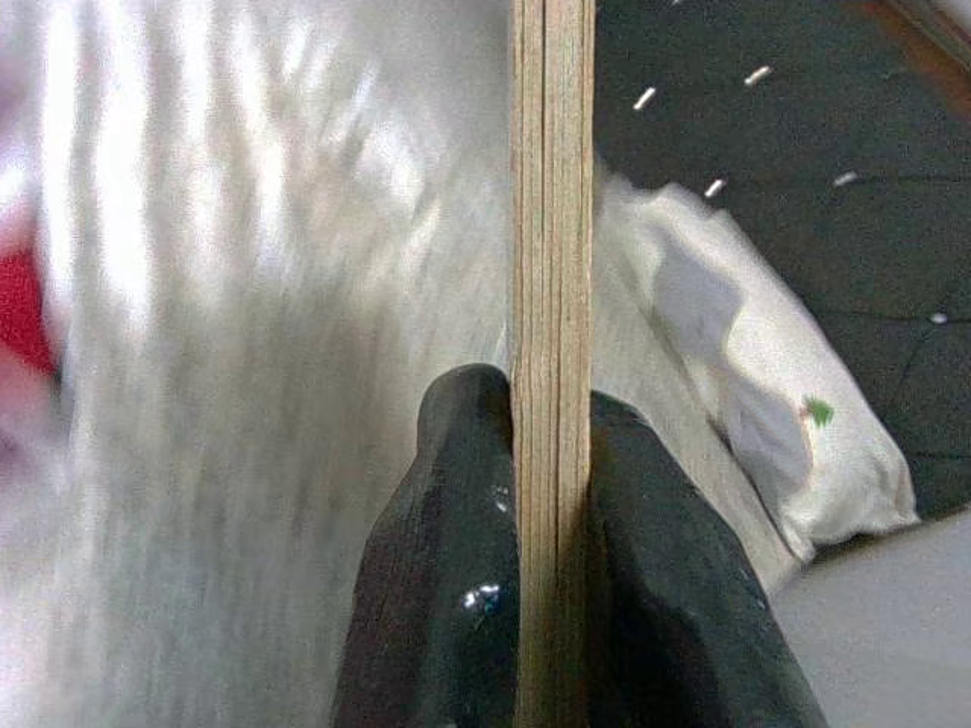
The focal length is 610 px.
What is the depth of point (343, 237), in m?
0.327
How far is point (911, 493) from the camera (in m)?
0.985
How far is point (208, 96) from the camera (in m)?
0.306
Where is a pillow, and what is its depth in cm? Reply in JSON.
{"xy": [800, 428], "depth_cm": 81.8}
